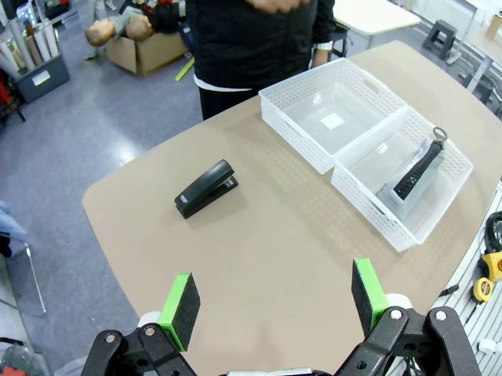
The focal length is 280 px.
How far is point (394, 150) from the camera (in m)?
0.599
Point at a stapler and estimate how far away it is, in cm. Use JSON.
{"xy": [205, 189], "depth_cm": 47.4}
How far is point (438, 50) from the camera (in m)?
2.640
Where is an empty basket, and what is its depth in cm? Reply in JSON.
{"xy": [290, 133], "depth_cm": 55.7}
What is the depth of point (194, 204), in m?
0.478
